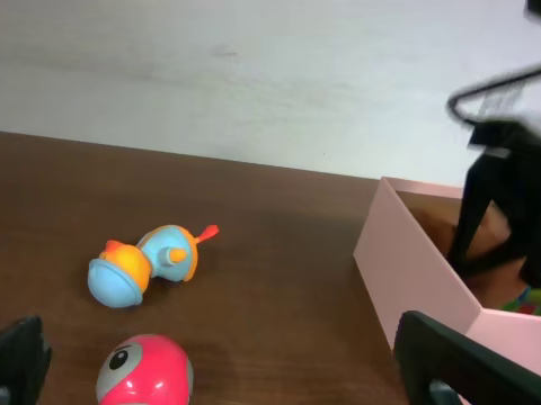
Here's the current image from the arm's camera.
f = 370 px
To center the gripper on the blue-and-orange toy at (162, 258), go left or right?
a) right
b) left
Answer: b
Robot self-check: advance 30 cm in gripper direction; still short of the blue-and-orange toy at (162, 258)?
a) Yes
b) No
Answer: b
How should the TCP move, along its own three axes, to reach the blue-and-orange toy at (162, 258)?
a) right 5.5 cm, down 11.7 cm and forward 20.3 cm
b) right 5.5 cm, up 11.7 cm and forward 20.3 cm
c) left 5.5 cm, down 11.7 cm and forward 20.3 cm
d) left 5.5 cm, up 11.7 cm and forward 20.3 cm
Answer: c
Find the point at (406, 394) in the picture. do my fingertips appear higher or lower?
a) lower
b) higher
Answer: b
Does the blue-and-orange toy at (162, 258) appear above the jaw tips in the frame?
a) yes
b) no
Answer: a
